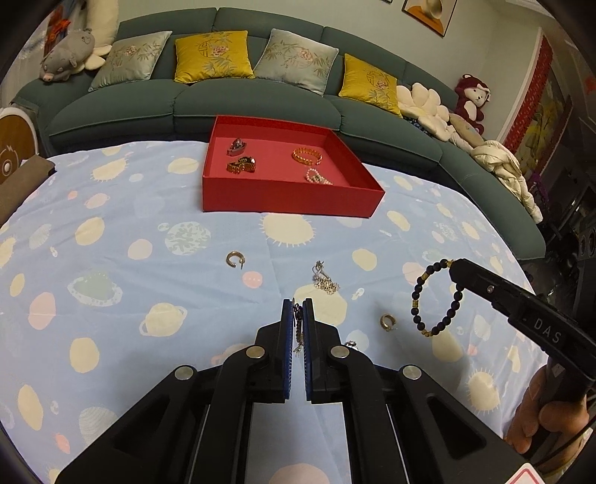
Which one is deeper in the image, point 367,64 or point 334,196?
Point 367,64 is deeper.
Point 367,64 from point 383,266, distance?
roughly 151.0 centimeters
Roughly how far is point 281,440 from point 278,263 in the actual scene?
Looks like 16.9 centimeters.
Tell me the distance from the viewpoint to point 278,263.
The camera is 23.8 centimeters from point 278,263.
Please report the distance between the lens and point 235,170.
I'd say 32.4 centimeters.
